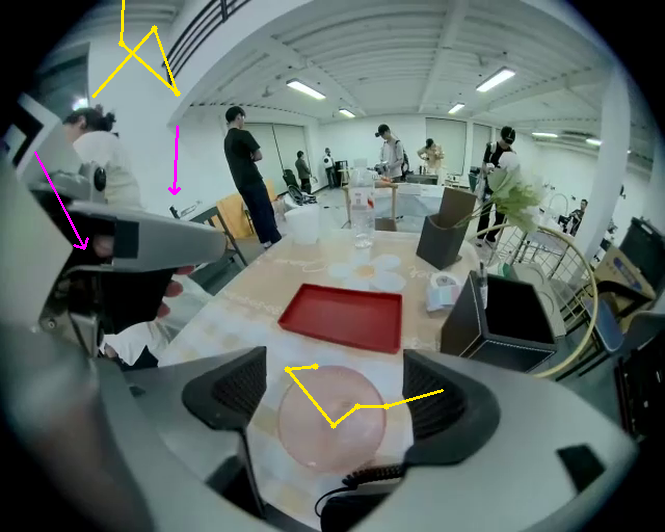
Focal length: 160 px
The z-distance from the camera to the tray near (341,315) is 25.7 centimeters.
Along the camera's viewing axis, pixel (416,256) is 35.4 centimeters out.
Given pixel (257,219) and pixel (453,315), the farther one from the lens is pixel (257,219).
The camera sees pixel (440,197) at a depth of 138.5 centimeters.
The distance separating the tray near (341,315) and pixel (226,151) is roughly 174.1 centimeters.
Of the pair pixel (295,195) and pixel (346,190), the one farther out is pixel (295,195).
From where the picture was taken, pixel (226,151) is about 107.2 centimeters away.
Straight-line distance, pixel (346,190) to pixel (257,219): 97.6 centimeters.
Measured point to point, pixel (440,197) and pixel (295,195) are 295.4 centimeters apart.
